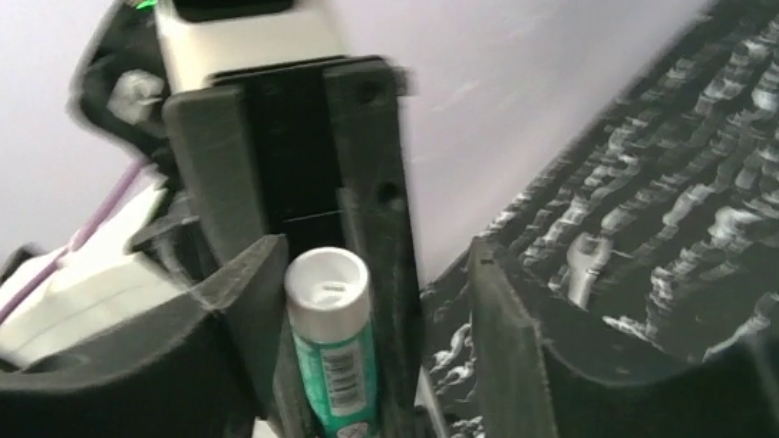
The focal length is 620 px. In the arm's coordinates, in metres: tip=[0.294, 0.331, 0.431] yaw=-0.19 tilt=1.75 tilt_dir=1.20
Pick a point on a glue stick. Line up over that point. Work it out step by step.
Glue stick: at (326, 273)
Going straight down, the gripper lands at: (377, 249)
Error right in the image ≈ -0.010 m
Error up in the image ≈ -0.005 m
Image right, in the arm's axes = (cos(yaw), sin(yaw)) = (cos(-0.19), sin(-0.19)) = (0.982, -0.189)
Image up, in the arm's axes = (-sin(yaw), cos(yaw)) = (0.189, 0.982)
Move = error right × image right + error up × image up = -0.010 × (0.982, -0.189) + (-0.005) × (0.189, 0.982) = (-0.011, -0.003) m
Target = tip + move = (0.294, 0.331) + (-0.011, -0.003) = (0.283, 0.328) m
Length of the move = √((-0.011)² + (-0.003)²) = 0.011 m
Already lined up (within 0.02 m)? 0.011 < 0.02, so yes
